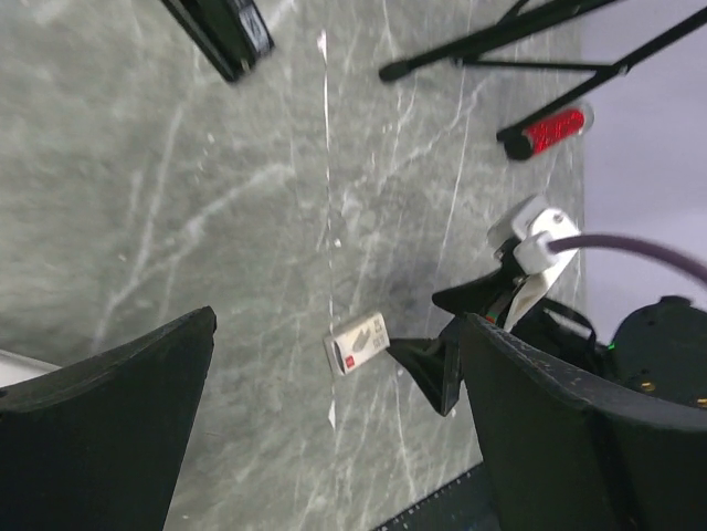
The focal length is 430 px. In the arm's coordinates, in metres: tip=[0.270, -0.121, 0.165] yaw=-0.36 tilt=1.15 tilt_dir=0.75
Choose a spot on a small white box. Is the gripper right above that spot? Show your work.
Small white box: pixel (355, 342)
Going straight down, the gripper lands at: (163, 309)
Error right in the image ≈ 0.155 m
Error up in the image ≈ -0.029 m
Image right, in the arm's axes = (cos(yaw), sin(yaw)) = (cos(-0.36), sin(-0.36)) = (0.936, -0.352)
Image up, in the arm's axes = (-sin(yaw), cos(yaw)) = (0.352, 0.936)
Move = error right × image right + error up × image up = 0.155 × (0.936, -0.352) + (-0.029) × (0.352, 0.936) = (0.135, -0.082) m
Goal = tip + move = (0.270, -0.121) + (0.135, -0.082) = (0.405, -0.203) m
Length of the move = √(0.135² + (-0.082)²) = 0.158 m
Lined up (within 0.02 m)? 0.158 ≥ 0.02, so no
